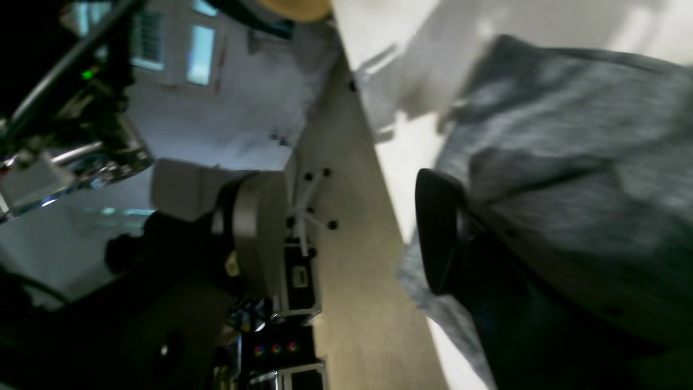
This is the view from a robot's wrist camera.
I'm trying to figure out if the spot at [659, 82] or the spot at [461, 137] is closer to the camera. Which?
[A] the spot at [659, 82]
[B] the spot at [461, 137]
A

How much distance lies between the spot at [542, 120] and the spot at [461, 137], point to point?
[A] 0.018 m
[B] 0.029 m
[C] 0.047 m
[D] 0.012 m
C

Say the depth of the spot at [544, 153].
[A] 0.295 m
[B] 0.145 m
B

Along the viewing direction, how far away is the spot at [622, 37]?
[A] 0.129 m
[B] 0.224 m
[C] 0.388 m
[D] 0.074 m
A

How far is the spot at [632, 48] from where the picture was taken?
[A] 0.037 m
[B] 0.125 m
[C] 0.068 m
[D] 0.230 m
B

